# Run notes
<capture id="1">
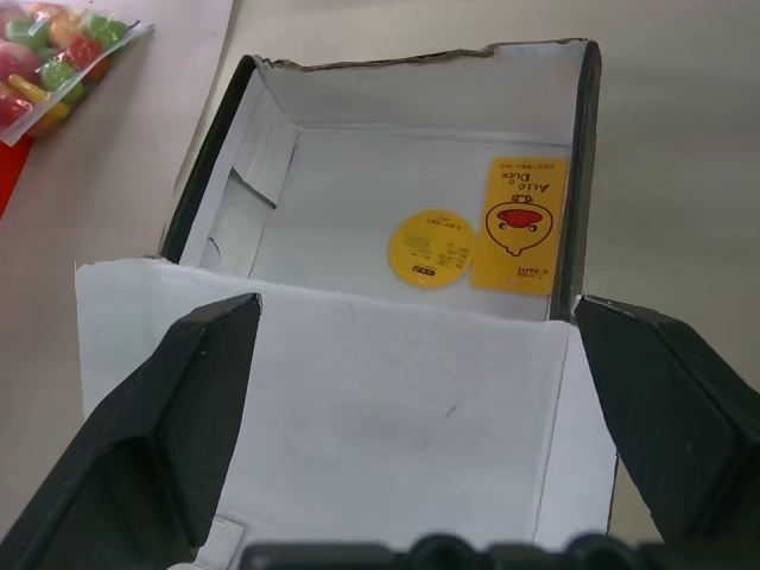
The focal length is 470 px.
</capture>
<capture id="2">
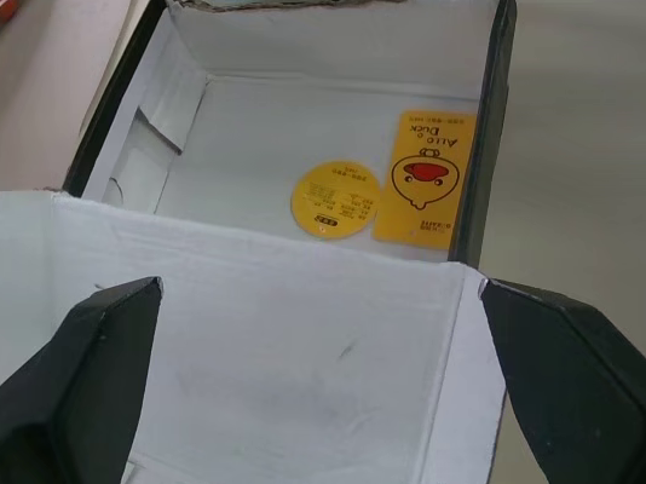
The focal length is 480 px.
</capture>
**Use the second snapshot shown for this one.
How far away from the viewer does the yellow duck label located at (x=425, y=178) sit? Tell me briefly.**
I'd say 23.4 centimetres.

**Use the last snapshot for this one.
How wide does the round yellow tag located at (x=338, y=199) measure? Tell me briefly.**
Something like 4.5 centimetres.

